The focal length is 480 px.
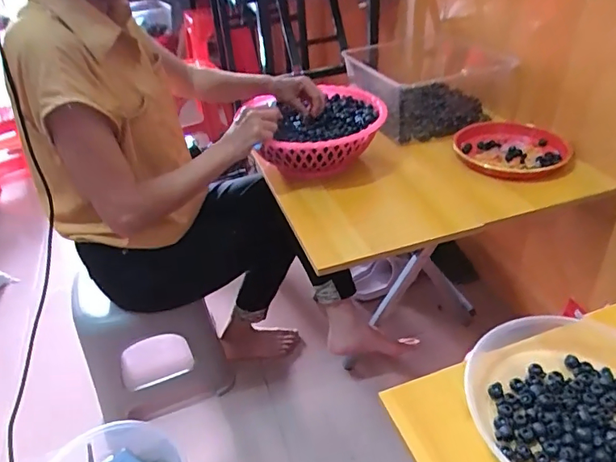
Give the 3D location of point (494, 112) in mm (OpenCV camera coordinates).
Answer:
(445, -282, 1141)

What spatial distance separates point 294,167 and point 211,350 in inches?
19.03

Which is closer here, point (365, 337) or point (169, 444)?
point (169, 444)

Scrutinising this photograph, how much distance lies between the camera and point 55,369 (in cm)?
138.3

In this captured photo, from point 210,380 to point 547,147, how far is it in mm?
908

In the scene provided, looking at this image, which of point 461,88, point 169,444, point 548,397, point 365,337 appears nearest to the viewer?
point 548,397

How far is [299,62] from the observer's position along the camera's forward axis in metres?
1.747

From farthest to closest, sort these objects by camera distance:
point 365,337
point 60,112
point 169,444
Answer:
1. point 365,337
2. point 169,444
3. point 60,112

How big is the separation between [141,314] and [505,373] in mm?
724

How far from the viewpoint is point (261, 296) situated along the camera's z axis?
3.701 ft

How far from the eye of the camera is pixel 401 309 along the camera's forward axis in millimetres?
1319

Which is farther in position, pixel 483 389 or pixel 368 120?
pixel 368 120

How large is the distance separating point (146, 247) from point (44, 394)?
85.1 centimetres

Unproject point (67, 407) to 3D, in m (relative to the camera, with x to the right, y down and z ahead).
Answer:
(-0.717, 0.526, 1.426)

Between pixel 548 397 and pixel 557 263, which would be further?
pixel 557 263

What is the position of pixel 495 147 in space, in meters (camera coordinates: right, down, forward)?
(0.401, -0.179, 1.025)

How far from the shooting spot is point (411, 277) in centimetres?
110.9

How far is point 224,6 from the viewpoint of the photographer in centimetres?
250.8

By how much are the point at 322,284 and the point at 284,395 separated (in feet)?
1.031

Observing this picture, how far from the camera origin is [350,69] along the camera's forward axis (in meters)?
1.317

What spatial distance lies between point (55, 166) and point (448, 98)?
2.867ft

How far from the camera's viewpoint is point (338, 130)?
0.941 m

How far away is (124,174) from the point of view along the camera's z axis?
729 millimetres
